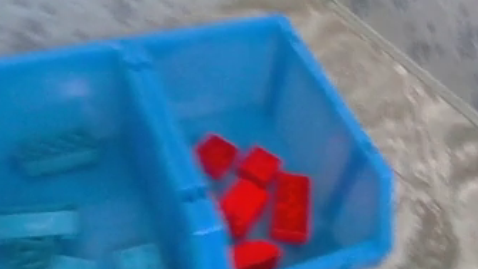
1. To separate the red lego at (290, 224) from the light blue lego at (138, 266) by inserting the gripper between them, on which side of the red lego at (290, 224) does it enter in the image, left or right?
left
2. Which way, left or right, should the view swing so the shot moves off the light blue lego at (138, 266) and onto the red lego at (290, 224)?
right
